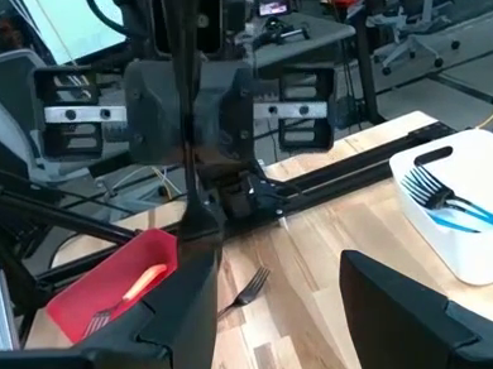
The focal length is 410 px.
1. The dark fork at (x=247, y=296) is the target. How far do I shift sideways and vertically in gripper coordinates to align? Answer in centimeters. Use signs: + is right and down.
(-1.6, 26.0)
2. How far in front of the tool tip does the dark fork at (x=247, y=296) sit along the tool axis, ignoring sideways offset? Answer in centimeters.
36.1
